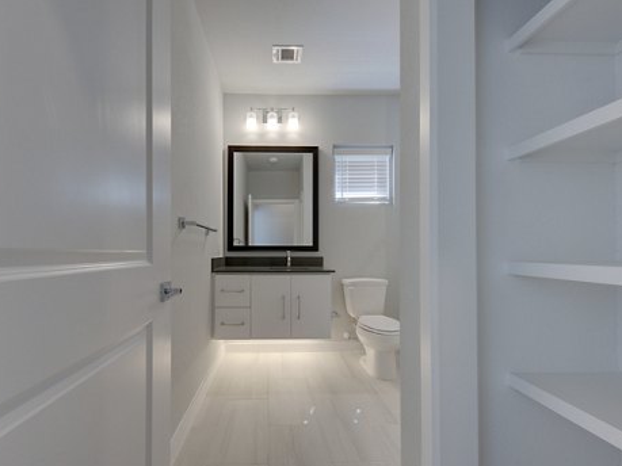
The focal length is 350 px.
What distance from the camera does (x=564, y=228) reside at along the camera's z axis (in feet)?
3.76

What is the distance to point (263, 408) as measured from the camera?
82.3 inches

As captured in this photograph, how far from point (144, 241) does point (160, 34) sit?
582 mm

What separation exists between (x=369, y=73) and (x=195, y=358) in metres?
2.61

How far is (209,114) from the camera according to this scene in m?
2.63

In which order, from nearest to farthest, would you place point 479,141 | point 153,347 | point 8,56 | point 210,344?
1. point 8,56
2. point 153,347
3. point 479,141
4. point 210,344

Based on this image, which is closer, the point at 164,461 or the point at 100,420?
the point at 100,420

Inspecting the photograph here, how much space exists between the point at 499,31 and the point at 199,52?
1815mm

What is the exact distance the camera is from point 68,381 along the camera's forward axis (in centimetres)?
53

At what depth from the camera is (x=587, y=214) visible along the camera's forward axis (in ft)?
3.79

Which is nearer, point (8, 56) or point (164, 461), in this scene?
point (8, 56)

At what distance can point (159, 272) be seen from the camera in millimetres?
930

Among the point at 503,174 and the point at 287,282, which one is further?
the point at 287,282

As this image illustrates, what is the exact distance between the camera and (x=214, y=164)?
2.85 m

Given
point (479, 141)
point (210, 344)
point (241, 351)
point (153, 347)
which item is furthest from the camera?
point (241, 351)

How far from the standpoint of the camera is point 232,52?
104 inches

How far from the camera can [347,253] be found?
3.35 meters

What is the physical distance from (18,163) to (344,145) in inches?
124

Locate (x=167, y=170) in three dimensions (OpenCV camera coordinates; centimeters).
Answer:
(-43, -19, 101)

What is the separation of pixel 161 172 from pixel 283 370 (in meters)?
2.25

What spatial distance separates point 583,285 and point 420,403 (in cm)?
61

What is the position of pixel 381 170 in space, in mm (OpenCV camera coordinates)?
(651, -593, 3458)

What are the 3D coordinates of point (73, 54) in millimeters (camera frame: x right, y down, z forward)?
(-398, -298, 565)
